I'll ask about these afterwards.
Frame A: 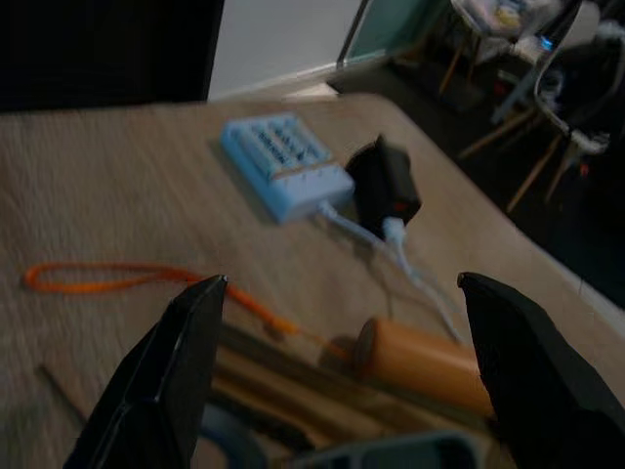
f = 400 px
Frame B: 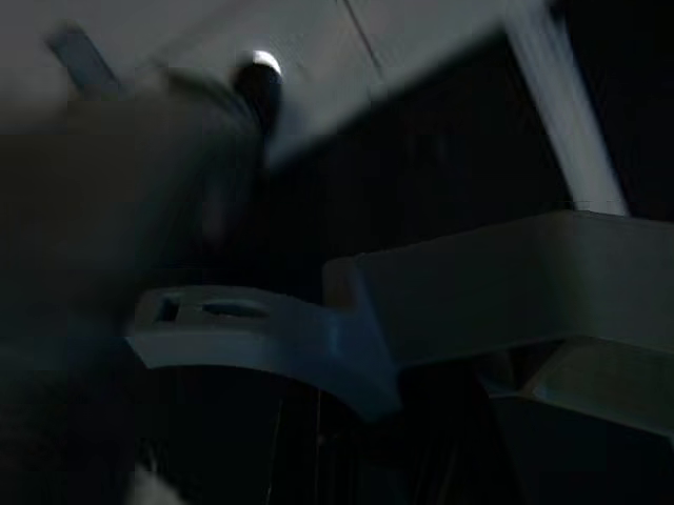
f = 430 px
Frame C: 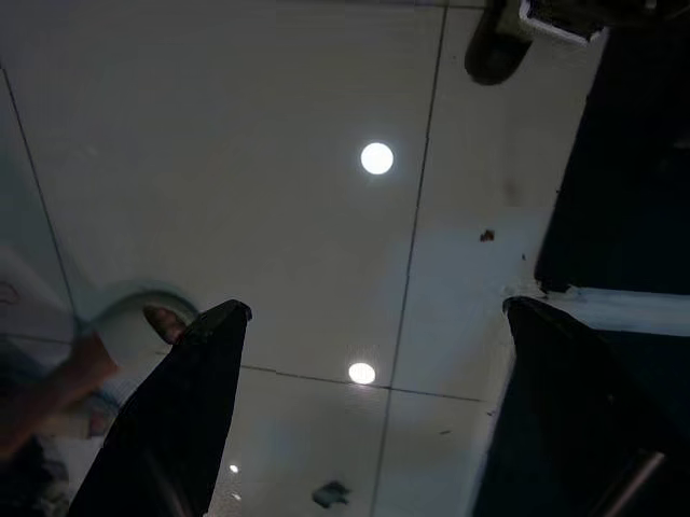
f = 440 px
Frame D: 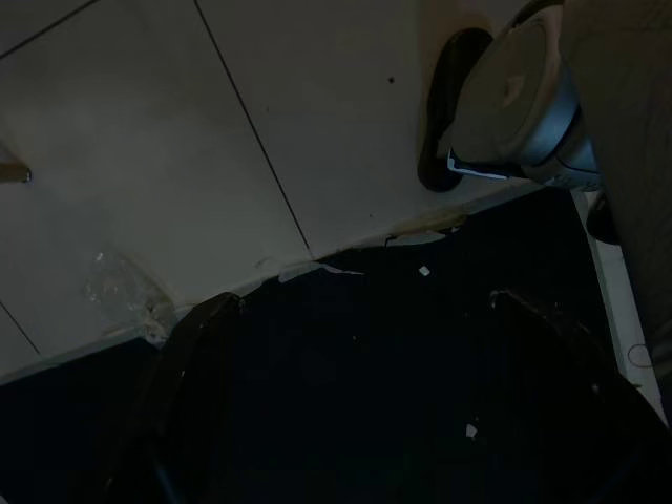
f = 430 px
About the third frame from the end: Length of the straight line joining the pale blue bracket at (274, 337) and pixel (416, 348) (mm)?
26 millimeters

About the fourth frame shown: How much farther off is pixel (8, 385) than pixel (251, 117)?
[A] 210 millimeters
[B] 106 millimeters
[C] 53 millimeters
A

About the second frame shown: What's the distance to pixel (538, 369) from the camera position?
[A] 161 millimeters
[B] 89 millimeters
B

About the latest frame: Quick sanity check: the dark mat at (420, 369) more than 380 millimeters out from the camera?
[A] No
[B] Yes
B

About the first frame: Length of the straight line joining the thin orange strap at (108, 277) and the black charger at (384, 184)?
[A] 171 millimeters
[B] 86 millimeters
A

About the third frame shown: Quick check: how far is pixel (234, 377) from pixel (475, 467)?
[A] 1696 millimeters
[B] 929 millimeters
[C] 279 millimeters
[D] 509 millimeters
B

